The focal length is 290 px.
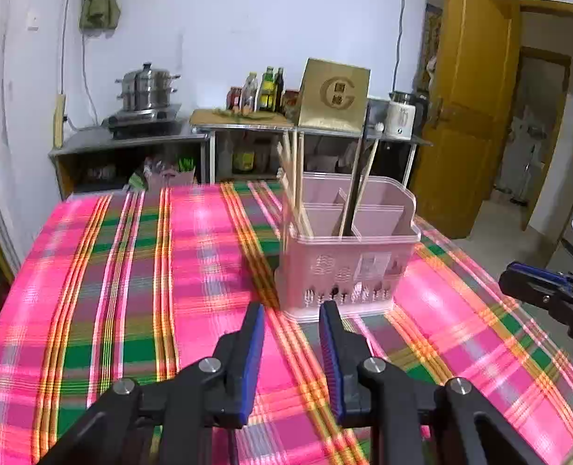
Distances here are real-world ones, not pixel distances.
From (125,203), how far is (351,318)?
47.2 cm

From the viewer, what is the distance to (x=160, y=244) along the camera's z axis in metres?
0.417

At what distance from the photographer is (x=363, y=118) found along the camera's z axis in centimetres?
122.2

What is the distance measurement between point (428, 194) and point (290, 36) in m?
1.239

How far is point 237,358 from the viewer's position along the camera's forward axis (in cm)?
8.2

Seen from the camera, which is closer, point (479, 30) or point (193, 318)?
point (193, 318)

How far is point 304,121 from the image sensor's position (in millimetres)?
1209

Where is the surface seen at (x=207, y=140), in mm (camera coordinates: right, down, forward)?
(-323, -376, 1104)

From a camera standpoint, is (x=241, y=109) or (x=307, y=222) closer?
(x=307, y=222)

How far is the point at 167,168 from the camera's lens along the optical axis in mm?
1146

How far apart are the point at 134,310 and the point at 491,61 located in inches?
82.65

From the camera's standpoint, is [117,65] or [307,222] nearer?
[307,222]

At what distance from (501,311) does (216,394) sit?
45.6 cm

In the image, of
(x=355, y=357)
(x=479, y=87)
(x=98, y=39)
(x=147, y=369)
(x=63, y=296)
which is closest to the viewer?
(x=355, y=357)

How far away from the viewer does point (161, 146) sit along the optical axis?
1144mm

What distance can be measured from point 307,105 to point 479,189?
58.90 inches

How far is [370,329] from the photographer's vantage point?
31.7cm

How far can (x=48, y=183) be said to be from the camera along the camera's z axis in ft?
2.987

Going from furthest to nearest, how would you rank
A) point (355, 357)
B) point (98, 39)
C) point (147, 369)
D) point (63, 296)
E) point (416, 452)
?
point (98, 39), point (63, 296), point (147, 369), point (355, 357), point (416, 452)

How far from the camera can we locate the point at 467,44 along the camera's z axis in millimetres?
1144

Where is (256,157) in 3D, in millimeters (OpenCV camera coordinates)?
(-164, -412, 1535)

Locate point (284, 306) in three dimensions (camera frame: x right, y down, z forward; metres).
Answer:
(-0.003, 0.086, 0.329)

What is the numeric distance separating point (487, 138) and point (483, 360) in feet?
6.191
